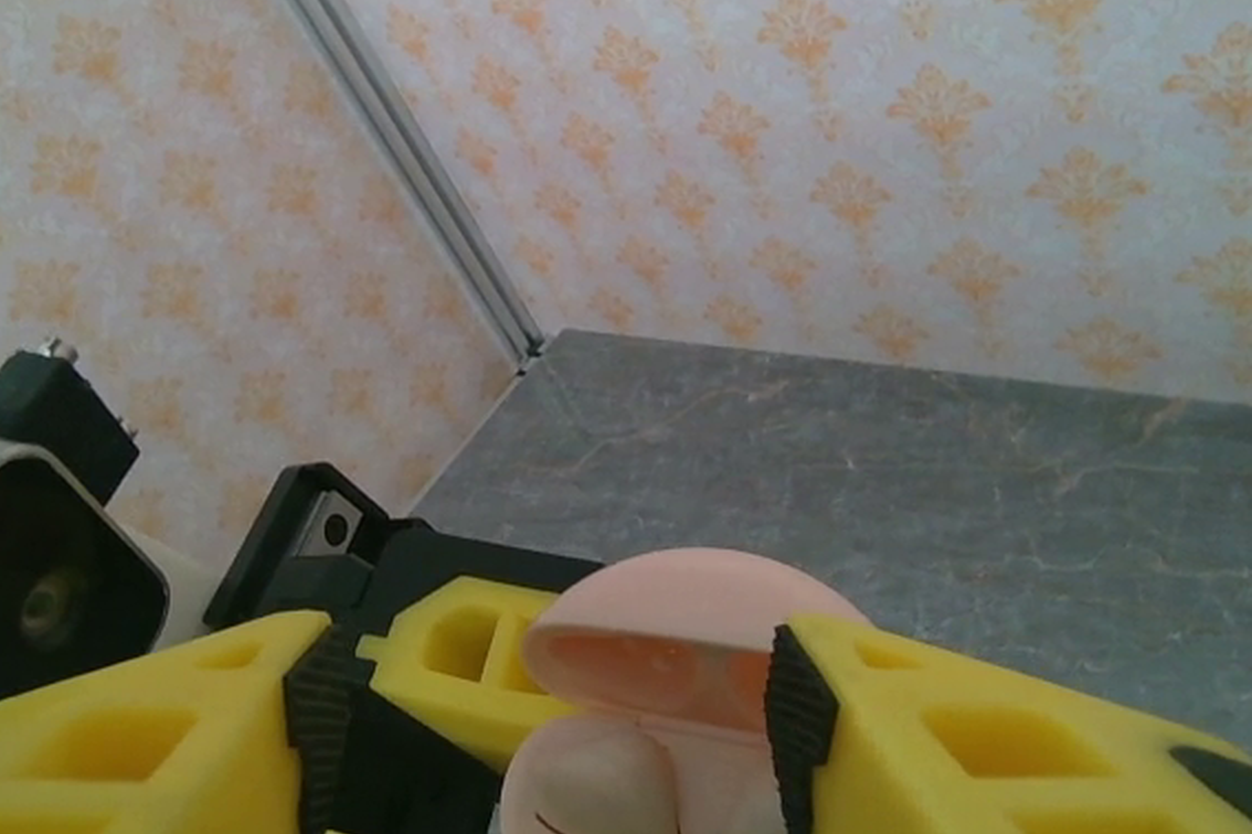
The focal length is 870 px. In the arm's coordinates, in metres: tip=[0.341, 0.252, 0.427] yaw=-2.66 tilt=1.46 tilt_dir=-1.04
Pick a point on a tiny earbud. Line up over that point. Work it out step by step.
Tiny earbud: pixel (606, 804)
Going straight down, the gripper lands at: (633, 753)
Error right in the image ≈ -0.004 m
Error up in the image ≈ -0.004 m
Image right, in the arm's axes = (cos(yaw), sin(yaw)) = (cos(-2.66), sin(-2.66)) = (-0.886, -0.463)
Image up, in the arm's axes = (-sin(yaw), cos(yaw)) = (0.463, -0.886)
Move = error right × image right + error up × image up = -0.004 × (-0.886, -0.463) + (-0.004) × (0.463, -0.886) = (0.002, 0.005) m
Goal = tip + move = (0.341, 0.252) + (0.002, 0.005) = (0.343, 0.257) m
Distance to move = √(0.002² + 0.005²) = 0.005 m
Lined up to begin with (within 0.02 m)? 0.005 < 0.02, so yes
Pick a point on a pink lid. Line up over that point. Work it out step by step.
Pink lid: pixel (661, 634)
Going straight down, the gripper lands at: (633, 753)
Error right in the image ≈ 0.009 m
Error up in the image ≈ 0.005 m
Image right, in the arm's axes = (cos(yaw), sin(yaw)) = (cos(-2.66), sin(-2.66)) = (-0.886, -0.463)
Image up, in the arm's axes = (-sin(yaw), cos(yaw)) = (0.463, -0.886)
Move = error right × image right + error up × image up = 0.009 × (-0.886, -0.463) + 0.005 × (0.463, -0.886) = (-0.006, -0.009) m
Goal = tip + move = (0.341, 0.252) + (-0.006, -0.009) = (0.335, 0.243) m
Distance to move = √((-0.006)² + (-0.009)²) = 0.011 m
Lined up to begin with (within 0.02 m)? 0.011 < 0.02, so yes
